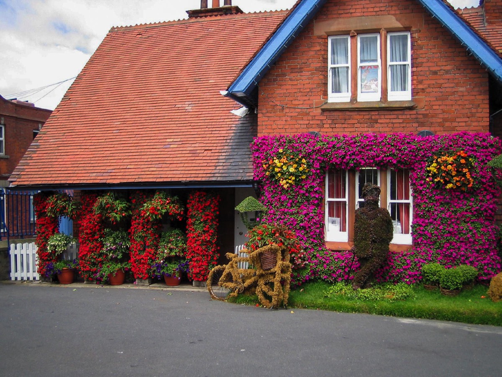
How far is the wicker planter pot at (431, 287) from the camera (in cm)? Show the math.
Opposite edges: (423, 286), (438, 287)
Physical span ≈ 30.3 cm
Span in the image = √((438 − 423)² + (287 − 286)²) = 15 px
Focal length ≈ 470 px
Depth = focal length × physical span ÷ span in the image = 470 × 30.3 ÷ 15 = 949.4 cm
